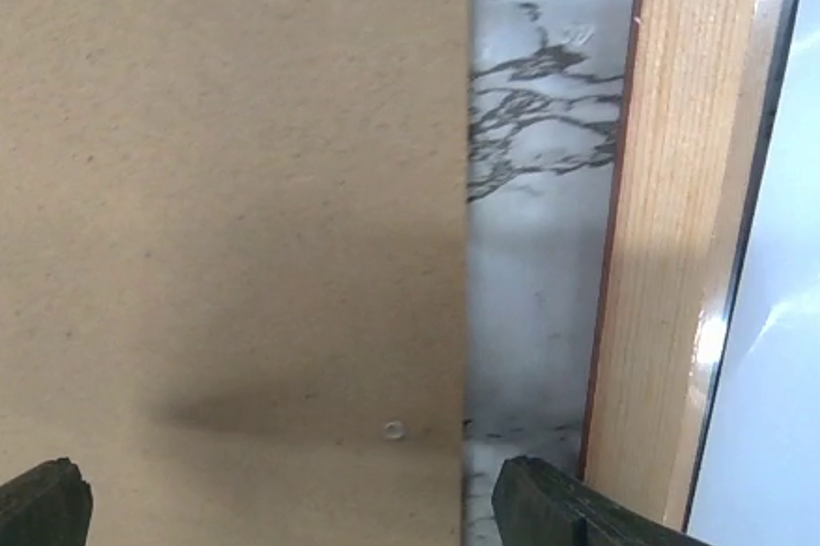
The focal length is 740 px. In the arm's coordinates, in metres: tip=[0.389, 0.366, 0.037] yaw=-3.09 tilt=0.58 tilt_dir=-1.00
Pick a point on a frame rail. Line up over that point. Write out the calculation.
Frame rail: pixel (654, 247)
Where the gripper would land: (315, 446)
Offset right in the image ≈ 0.062 m
Offset up in the image ≈ 0.049 m
Image right, in the arm's axes = (cos(yaw), sin(yaw)) = (cos(-3.09), sin(-3.09)) = (-0.999, -0.052)
Image up, in the arm's axes = (-sin(yaw), cos(yaw)) = (0.052, -0.999)
Move = offset right × image right + offset up × image up = 0.062 × (-0.999, -0.052) + 0.049 × (0.052, -0.999) = (-0.059, -0.052) m
Goal = tip + move = (0.389, 0.366) + (-0.059, -0.052) = (0.330, 0.314) m
Length of the move = √((-0.059)² + (-0.052)²) = 0.079 m
Lined up to begin with (within 0.02 m)? 0.079 ≥ 0.02, so no
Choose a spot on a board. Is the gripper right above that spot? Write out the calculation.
Board: pixel (96, 210)
Where the gripper would land: (315, 446)
Offset right in the image ≈ -0.046 m
Offset up in the image ≈ 0.050 m
Image right, in the arm's axes = (cos(yaw), sin(yaw)) = (cos(-3.09), sin(-3.09)) = (-0.999, -0.052)
Image up, in the arm's axes = (-sin(yaw), cos(yaw)) = (0.052, -0.999)
Move = offset right × image right + offset up × image up = -0.046 × (-0.999, -0.052) + 0.050 × (0.052, -0.999) = (0.049, -0.048) m
Goal = tip + move = (0.389, 0.366) + (0.049, -0.048) = (0.438, 0.318) m
Length of the move = √(0.049² + (-0.048)²) = 0.069 m
Lined up (within 0.02 m)? 0.069 ≥ 0.02, so no
